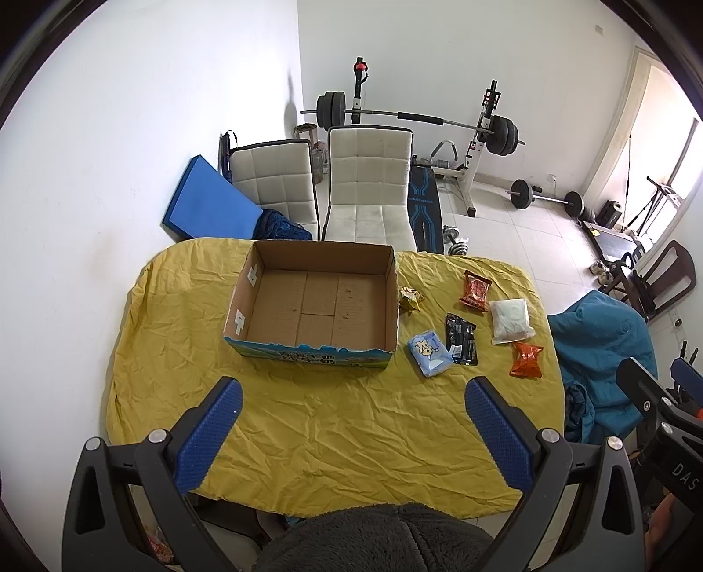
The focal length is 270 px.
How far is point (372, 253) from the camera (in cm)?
62.5
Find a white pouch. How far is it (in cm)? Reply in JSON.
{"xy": [509, 320], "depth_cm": 58.5}
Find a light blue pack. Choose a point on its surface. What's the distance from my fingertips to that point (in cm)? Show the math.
Where the fingertips would meet: pixel (353, 368), depth ≈ 13.1 cm
Light blue pack: pixel (430, 353), depth ≈ 56.6 cm
Forward = object depth − fingertip depth = 56.6 − 13.1 = 43.5 cm
Right of the fingertips ≈ 16.9 cm
Down from the fingertips ≈ 8.6 cm
Distance = √(forward² + right² + down²) = √(43.5² + 16.9² + 8.6²) = 47.5 cm
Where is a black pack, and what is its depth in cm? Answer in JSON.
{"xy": [461, 338], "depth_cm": 59.1}
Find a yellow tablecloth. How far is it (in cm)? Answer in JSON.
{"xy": [329, 423], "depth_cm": 50.0}
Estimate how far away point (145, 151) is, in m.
0.530
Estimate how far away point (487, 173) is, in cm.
220.3
